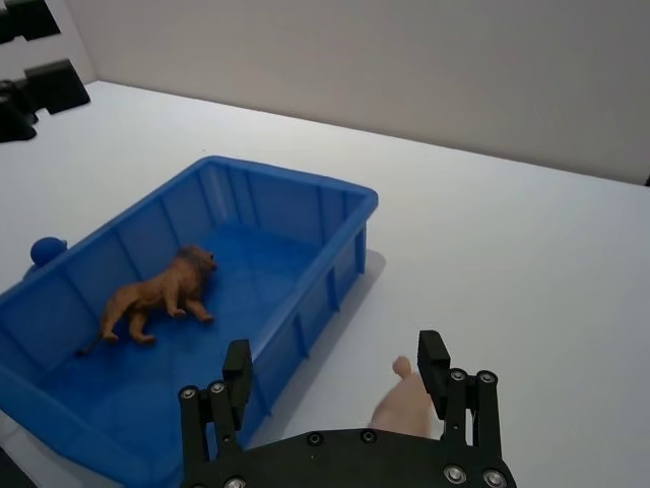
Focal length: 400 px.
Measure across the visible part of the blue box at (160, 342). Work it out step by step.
Physical size ≈ 24.8 cm
Edge pixels: (30, 431), (377, 197)
Size in the image = √((377 - 30)² + (431 - 197)²) = 419 px
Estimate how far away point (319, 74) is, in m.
0.54
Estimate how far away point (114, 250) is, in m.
0.30
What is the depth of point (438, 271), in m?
0.34
